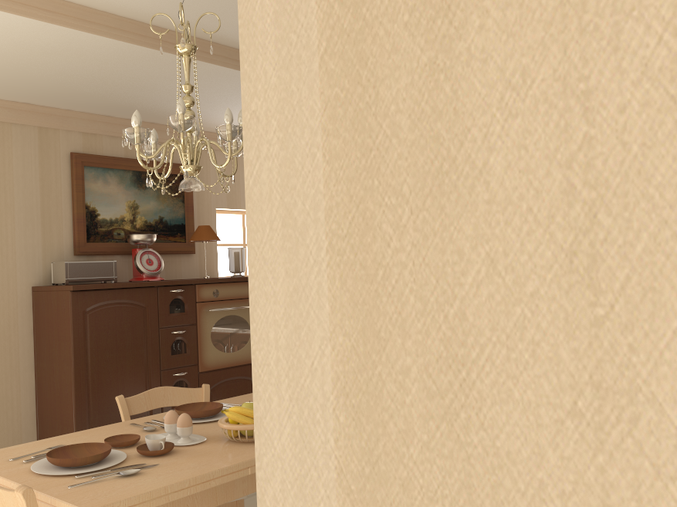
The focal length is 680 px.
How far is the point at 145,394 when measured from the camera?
3.25 meters

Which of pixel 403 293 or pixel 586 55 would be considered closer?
pixel 586 55

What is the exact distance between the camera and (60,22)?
9.79ft

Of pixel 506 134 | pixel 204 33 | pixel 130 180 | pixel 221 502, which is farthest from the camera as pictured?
pixel 130 180

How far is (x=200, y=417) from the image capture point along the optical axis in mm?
2827

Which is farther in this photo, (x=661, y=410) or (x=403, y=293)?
(x=403, y=293)

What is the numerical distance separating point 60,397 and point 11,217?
1.16m

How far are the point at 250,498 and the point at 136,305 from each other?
139 centimetres

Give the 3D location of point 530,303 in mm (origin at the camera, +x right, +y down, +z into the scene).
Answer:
(67, 17, 238)

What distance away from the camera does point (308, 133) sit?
0.31m

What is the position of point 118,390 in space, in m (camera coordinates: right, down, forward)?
(-1.35, 0.85, 4.19)

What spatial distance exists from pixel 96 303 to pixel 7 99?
1.37 meters

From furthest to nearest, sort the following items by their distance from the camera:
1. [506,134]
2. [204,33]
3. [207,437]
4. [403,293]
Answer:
[204,33], [207,437], [403,293], [506,134]

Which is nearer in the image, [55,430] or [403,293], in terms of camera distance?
[403,293]

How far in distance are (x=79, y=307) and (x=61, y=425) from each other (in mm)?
723

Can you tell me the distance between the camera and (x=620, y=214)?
8.6 inches

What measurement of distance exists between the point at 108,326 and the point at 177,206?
4.23 feet

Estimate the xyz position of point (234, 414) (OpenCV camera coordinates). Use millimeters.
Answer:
(-369, 571, 2416)

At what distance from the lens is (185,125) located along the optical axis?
2.41 metres

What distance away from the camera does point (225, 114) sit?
8.14 ft

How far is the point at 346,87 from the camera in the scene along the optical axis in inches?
11.4

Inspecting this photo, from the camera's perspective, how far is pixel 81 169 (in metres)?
4.53

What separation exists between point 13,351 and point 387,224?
4.44 metres
